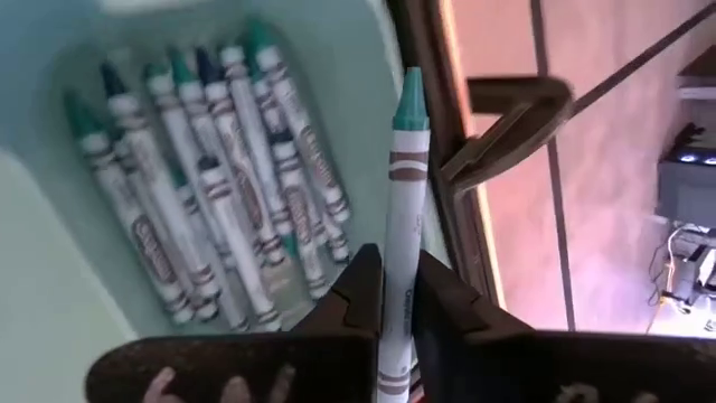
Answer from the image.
[request] Point the gripper at the teal crayon at column 404, row 191: going by the camera picture, up or down?
a. down b. up
[reply] b
[request] How far away from the viewer does the teal crayon at column 404, row 191 sit?
a. 0.054 m b. 0.037 m c. 0.080 m
[reply] c
